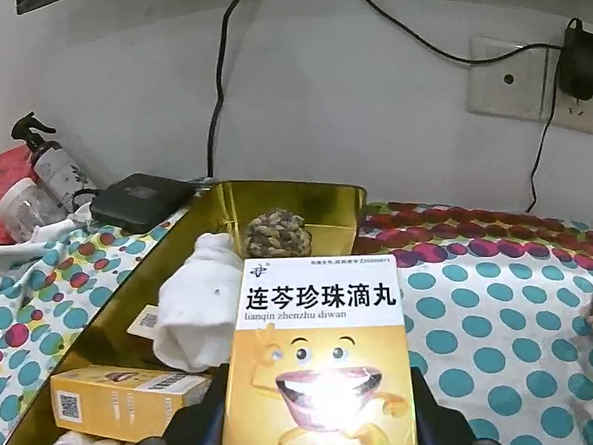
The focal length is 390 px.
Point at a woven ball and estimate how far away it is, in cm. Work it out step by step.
Location: (278, 232)
Edges: (243, 233), (310, 233)
Size in pixels = 310 - 243 = 67 px
Physical size ≈ 5.5 cm
Depth = focal length · physical size / size in pixels = 390 · 5.5 / 67 = 32.0 cm
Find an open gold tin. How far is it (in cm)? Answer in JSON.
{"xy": [300, 198], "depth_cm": 37.5}
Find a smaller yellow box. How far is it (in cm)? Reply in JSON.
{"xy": [119, 398], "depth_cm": 16.3}
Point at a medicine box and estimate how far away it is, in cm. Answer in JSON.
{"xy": [319, 389], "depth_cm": 10.2}
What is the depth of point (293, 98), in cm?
40.0
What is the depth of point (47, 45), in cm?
38.3
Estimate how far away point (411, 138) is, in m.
0.40
